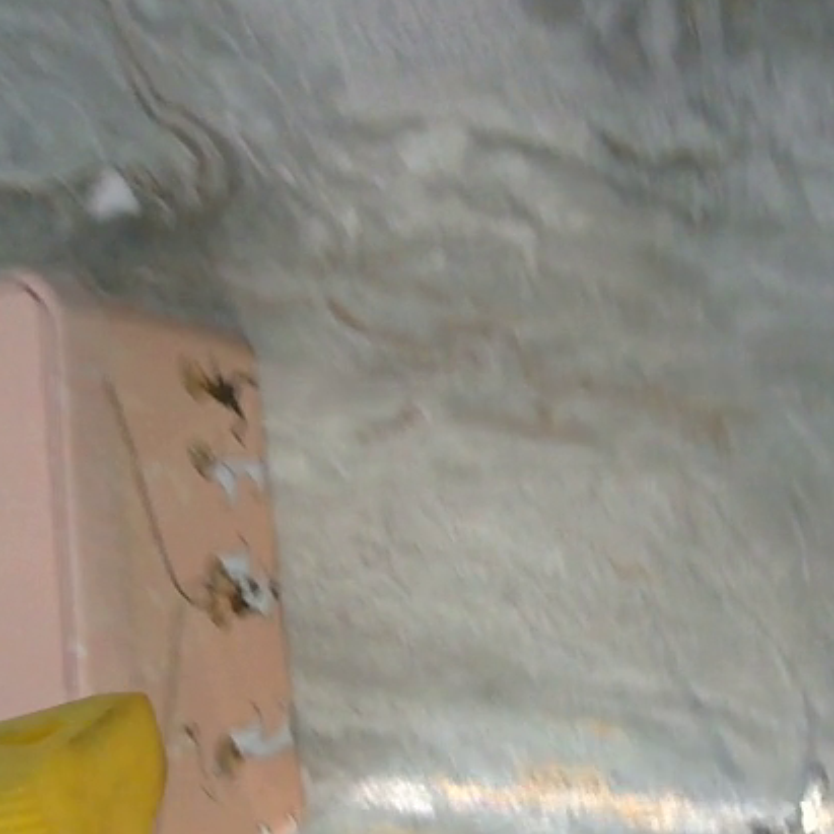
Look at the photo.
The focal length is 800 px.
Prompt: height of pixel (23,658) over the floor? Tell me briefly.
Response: Its height is 0.086 m.

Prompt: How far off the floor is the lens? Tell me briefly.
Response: The camera is at 0.235 m.

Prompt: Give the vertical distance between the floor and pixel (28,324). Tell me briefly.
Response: It's 0.086 m up.

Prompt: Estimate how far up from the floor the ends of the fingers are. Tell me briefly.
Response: The tips are 0.144 m up.

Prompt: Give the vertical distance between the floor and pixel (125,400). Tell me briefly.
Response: It's 0.065 m up.

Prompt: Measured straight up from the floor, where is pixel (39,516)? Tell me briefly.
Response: Its height is 0.086 m.

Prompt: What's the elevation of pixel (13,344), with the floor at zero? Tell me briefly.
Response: Its height is 0.086 m.

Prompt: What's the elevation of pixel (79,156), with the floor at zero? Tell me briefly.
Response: Its height is 0.000 m.

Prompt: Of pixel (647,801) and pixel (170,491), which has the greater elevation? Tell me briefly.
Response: It's pixel (170,491).

